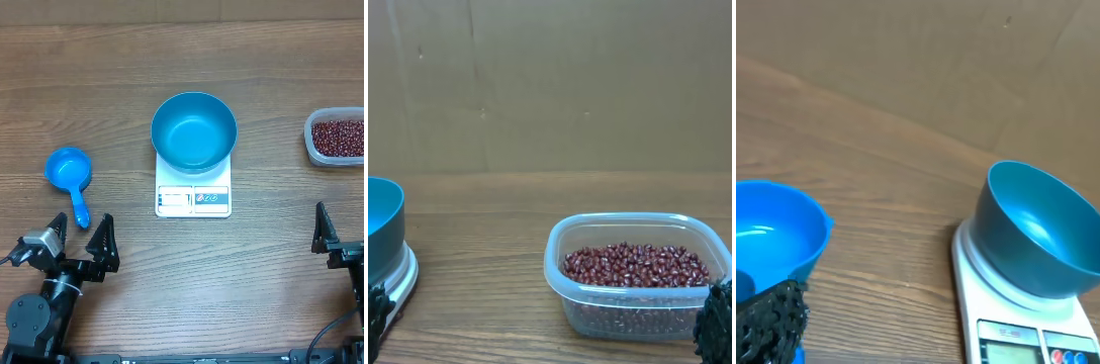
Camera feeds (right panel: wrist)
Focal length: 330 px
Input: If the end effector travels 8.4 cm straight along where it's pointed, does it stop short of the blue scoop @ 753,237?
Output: Yes
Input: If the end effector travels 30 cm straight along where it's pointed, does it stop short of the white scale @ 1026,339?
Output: No
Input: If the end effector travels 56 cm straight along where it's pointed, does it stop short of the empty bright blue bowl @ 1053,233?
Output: No
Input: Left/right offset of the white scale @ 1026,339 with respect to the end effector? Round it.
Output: For the white scale @ 1026,339: 6 cm to the right.
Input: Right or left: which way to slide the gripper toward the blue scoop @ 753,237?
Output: That's left.
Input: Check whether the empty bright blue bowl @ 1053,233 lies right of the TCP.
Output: Yes
